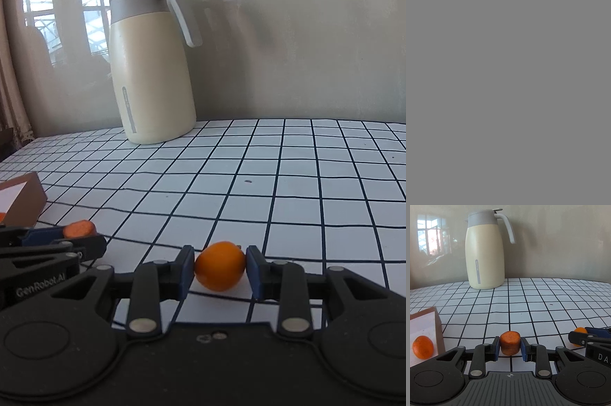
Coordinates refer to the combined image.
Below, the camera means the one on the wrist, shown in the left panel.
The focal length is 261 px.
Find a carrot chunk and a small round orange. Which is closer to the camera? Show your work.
Carrot chunk: pixel (79, 228), depth ≈ 18.4 cm
Small round orange: pixel (220, 266), depth ≈ 13.4 cm
Depths: 13.4 < 18.4
Answer: small round orange
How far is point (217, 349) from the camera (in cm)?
5.0
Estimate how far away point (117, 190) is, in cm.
31.1
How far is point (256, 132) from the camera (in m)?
0.406
